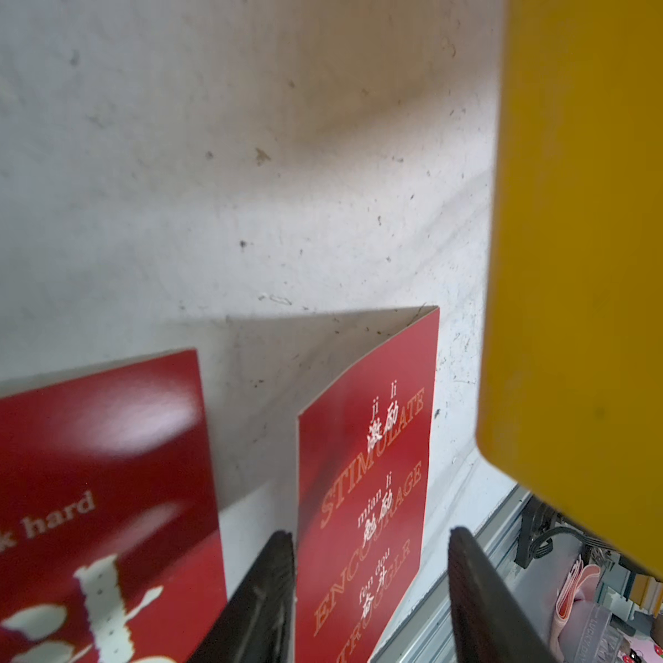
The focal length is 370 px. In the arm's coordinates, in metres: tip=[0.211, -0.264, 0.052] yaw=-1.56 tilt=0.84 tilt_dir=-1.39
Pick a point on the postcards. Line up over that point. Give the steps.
Postcards: at (365, 489)
Going straight down, the gripper lands at: (292, 485)
Offset right in the picture: about 0.033 m
Offset up in the picture: about -0.022 m
Picture right, in the arm's axes = (cos(yaw), sin(yaw)) = (cos(-1.56), sin(-1.56)) = (0.011, -1.000)
Picture up, in the arm's axes = (-sin(yaw), cos(yaw)) = (1.000, 0.011)
Move = offset right * picture right + offset up * picture up = 0.033 * (0.011, -1.000) + (-0.022) * (1.000, 0.011) = (-0.022, -0.033) m
New position = tip + move = (0.211, -0.264) + (-0.022, -0.033) = (0.189, -0.297) m
Length of the move = sqrt((-0.022)^2 + (-0.033)^2) = 0.040 m
Lined up before moving (within 0.02 m)? 0.040 >= 0.02, so no
